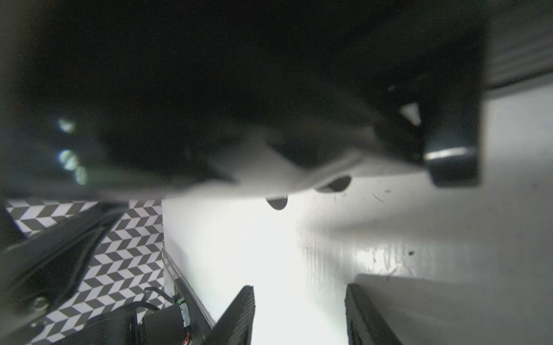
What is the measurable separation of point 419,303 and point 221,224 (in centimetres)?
17.3

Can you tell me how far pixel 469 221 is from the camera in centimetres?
6.2

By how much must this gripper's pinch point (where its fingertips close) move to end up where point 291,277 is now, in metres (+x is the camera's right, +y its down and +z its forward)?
(0.007, 0.010, 0.030)

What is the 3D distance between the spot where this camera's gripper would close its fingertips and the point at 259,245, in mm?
58

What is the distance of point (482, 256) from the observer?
0.197ft

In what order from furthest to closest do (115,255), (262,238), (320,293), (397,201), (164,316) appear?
(115,255) > (164,316) > (262,238) > (320,293) > (397,201)

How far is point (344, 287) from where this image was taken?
3.81 inches

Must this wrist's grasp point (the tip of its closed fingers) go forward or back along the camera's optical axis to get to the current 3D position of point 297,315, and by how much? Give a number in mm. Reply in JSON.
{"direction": "forward", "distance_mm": 27}

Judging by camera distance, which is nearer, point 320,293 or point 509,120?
point 509,120

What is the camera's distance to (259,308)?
0.507 feet

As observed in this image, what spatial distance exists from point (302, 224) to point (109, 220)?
0.335 feet

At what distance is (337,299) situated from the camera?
0.328ft

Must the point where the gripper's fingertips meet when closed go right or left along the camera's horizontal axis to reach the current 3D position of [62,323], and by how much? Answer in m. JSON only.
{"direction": "left", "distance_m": 0.547}

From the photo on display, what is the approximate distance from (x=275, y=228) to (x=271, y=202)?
0.017 metres

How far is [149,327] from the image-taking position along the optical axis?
279 mm

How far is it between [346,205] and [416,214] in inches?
1.11

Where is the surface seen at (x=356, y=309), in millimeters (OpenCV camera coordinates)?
(27, 44, 69)

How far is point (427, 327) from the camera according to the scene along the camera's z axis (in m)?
0.072

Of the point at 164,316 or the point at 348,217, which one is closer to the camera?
the point at 348,217

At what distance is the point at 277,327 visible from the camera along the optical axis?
13.9 centimetres

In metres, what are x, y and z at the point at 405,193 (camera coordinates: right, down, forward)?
(0.048, 0.006, 0.074)

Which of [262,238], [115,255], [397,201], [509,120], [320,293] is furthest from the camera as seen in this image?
[115,255]

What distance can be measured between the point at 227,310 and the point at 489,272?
0.089 metres

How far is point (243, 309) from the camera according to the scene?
78 mm

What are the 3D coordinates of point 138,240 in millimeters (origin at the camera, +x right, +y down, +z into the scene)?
(-423, 178, 576)

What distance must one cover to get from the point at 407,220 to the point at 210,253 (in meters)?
0.216

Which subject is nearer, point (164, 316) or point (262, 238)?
point (262, 238)
